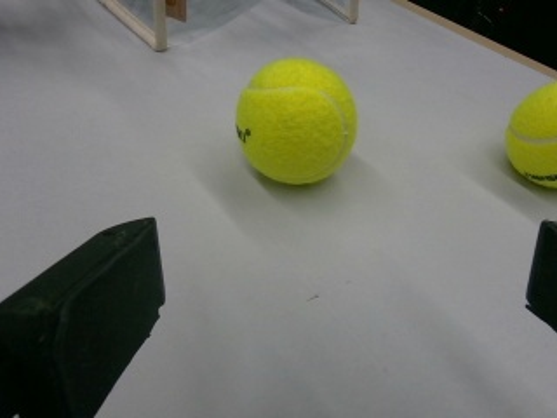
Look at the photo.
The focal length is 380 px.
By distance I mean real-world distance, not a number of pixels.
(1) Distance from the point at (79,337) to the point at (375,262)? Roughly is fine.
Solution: 15 centimeters.
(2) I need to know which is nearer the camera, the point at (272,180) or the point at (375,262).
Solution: The point at (375,262).
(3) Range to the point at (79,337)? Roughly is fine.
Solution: 6 centimeters.
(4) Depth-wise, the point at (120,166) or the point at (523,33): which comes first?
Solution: The point at (120,166).
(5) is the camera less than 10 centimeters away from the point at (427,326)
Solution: No.
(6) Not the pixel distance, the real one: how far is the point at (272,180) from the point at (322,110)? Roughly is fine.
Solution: 6 centimeters.
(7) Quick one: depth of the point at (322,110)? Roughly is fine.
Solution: 18 centimeters.
